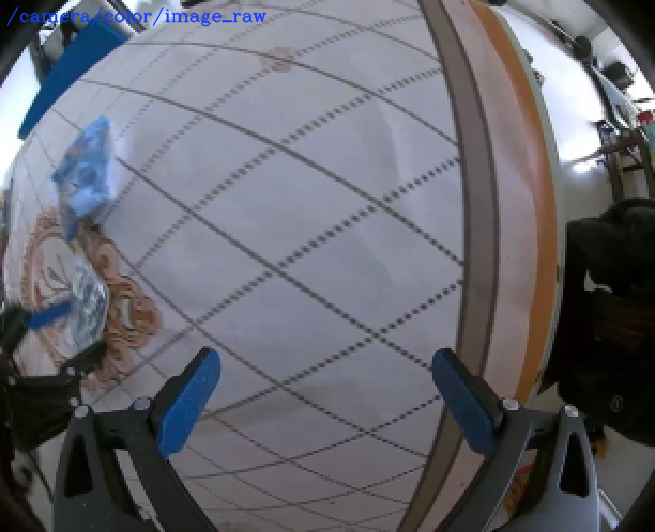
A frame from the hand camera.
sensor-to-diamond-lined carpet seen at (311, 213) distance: 153mm
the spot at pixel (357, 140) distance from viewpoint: 146mm
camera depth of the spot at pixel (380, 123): 143mm
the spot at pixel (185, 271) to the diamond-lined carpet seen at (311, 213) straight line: 95mm
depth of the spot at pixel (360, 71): 138mm
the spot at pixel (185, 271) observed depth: 155mm
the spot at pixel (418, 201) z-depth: 147mm
